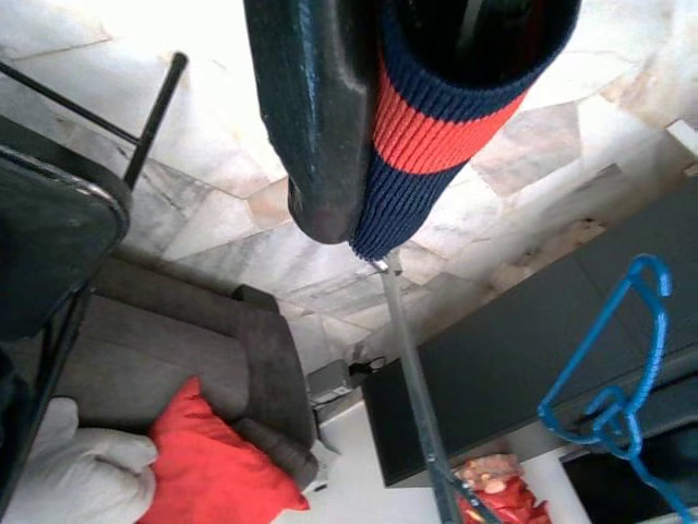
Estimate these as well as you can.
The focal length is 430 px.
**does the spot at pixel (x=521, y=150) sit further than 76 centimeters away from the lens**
yes

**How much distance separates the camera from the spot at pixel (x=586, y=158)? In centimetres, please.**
108.6

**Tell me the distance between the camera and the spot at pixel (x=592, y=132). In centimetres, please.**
102.4

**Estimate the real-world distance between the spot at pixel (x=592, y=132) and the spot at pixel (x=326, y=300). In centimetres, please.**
82.5

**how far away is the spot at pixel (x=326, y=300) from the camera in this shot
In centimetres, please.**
132.1

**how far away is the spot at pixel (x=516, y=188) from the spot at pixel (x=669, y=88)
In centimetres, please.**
37.9

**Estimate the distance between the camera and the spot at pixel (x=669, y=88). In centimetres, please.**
97.0

